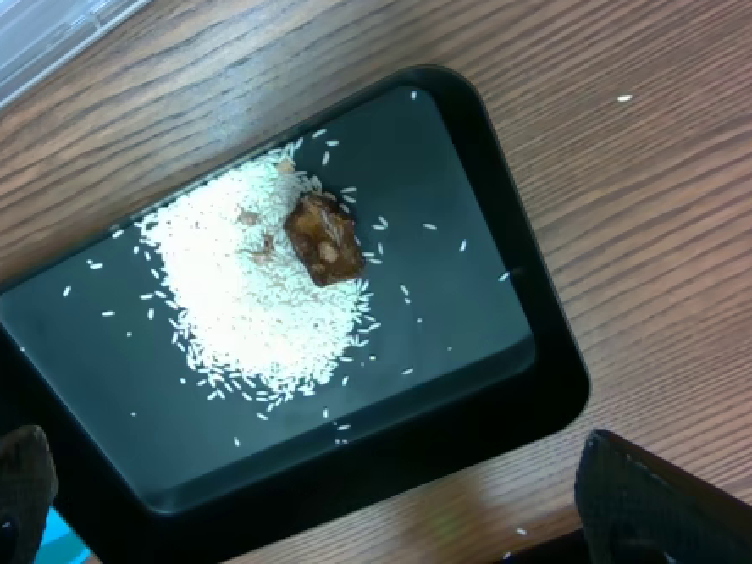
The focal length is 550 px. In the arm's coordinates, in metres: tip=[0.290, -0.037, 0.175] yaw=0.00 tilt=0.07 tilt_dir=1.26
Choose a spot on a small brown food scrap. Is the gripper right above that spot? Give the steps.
Small brown food scrap: at (319, 226)
Spot straight below the gripper: (306, 205)
Gap right in the image ≈ 0.006 m
Gap up in the image ≈ -0.008 m
Image right, in the arm's axes = (cos(yaw), sin(yaw)) = (cos(0.00), sin(0.00)) = (1.000, 0.000)
Image up, in the arm's axes = (-sin(yaw), cos(yaw)) = (0.000, 1.000)
Move = gap right * image right + gap up * image up = 0.006 * (1.000, 0.000) + (-0.008) * (0.000, 1.000) = (0.006, -0.008) m
Target = tip + move = (0.290, -0.037) + (0.006, -0.008) = (0.296, -0.045) m
Distance to move = sqrt(0.006^2 + (-0.008)^2) = 0.010 m
Lined up (within 0.02 m)? 0.010 < 0.02, so yes
